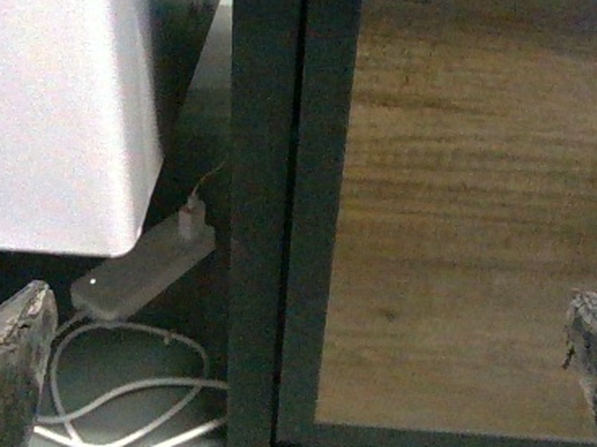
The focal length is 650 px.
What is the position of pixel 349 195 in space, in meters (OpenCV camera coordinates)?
(0.034, -0.020, 0.440)

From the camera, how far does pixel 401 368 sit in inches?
21.40

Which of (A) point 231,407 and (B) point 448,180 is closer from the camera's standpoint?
(B) point 448,180

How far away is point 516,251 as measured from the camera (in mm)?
467

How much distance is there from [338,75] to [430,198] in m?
0.11

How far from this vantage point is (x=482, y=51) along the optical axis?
0.38 m

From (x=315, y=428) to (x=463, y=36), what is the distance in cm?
37.7

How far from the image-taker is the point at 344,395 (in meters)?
0.57

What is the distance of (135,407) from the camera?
738 millimetres

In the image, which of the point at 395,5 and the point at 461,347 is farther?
the point at 461,347

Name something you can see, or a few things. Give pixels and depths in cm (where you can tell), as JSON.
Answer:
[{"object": "white power strip", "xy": [141, 269]}, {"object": "wood-grain panel", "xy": [529, 169], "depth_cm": 42.7}, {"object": "black upright post", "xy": [268, 136]}]

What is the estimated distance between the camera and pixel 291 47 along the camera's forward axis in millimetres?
370

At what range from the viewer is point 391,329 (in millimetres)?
516

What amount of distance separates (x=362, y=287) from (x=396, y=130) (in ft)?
0.44

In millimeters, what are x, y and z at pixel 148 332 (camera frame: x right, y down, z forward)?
(-189, 137, 814)

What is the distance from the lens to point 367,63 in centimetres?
38.3

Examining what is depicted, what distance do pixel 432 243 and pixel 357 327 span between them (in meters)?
0.10
